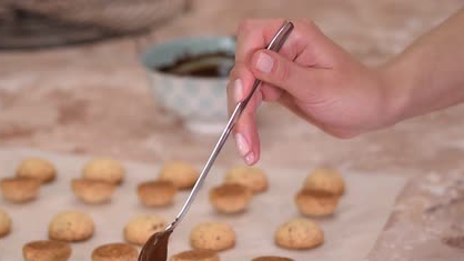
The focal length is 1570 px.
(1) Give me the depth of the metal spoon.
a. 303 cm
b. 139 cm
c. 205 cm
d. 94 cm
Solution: d. 94 cm
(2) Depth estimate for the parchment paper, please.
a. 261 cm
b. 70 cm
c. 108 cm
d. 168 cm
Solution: c. 108 cm
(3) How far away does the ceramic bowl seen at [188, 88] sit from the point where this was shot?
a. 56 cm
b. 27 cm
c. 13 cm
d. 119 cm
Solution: d. 119 cm
